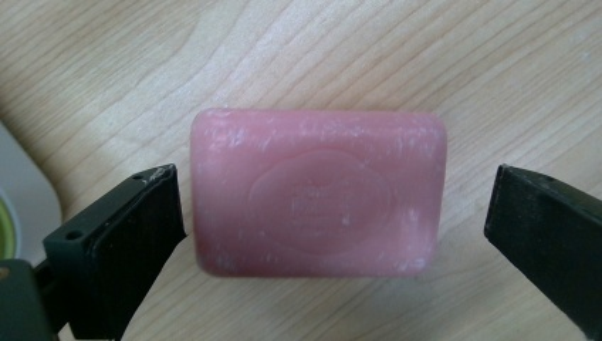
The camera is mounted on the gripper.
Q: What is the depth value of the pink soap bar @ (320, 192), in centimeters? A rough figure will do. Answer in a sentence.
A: Measured from the camera, the pink soap bar @ (320, 192) is 9 centimeters away.
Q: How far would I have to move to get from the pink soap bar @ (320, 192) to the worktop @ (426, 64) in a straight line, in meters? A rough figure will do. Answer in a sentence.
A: Between the pink soap bar @ (320, 192) and the worktop @ (426, 64), the distance is 0.07 meters.
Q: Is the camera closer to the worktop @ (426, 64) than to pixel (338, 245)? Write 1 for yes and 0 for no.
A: 0
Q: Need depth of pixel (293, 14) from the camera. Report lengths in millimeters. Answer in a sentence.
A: From the lens, pixel (293, 14) is about 109 millimeters away.
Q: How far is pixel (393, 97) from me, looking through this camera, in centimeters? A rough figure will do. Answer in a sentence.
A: The camera is separated from pixel (393, 97) by 11 centimeters.
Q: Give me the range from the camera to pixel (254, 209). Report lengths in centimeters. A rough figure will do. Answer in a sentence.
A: From the viewpoint of this photo, pixel (254, 209) is 9 centimeters away.
